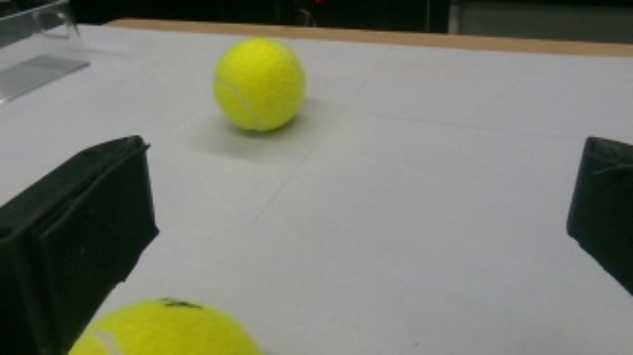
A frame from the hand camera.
[INFO] the yellow-green tennis ball near (259, 75) real width (inches): 2.4
[INFO] camera depth of the yellow-green tennis ball near (259, 75) (inches): 11.0
